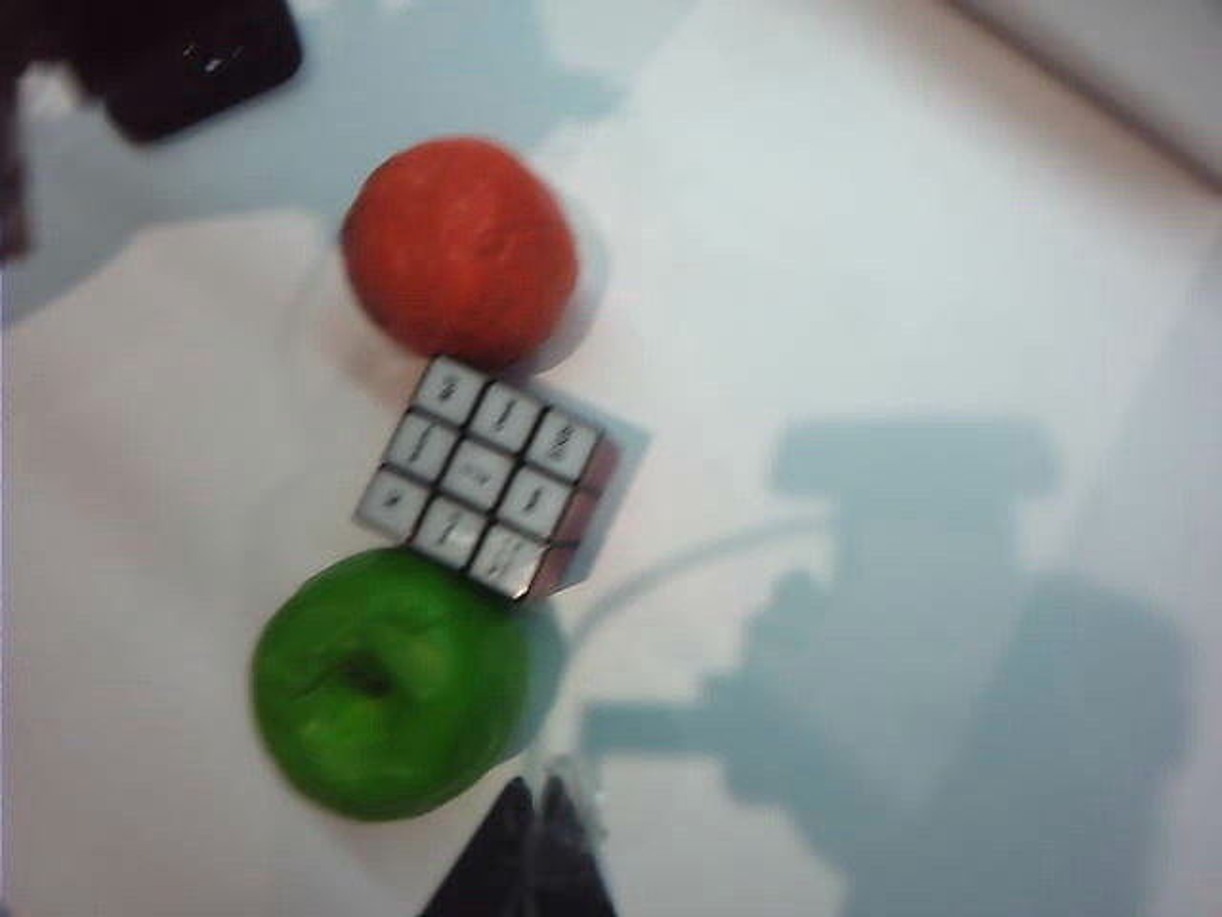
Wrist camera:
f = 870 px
[INFO] the apple at <388, 673>_width: 8 cm
[INFO] the orange fruit depth: 25 cm
[INFO] object width the orange fruit: 7 cm
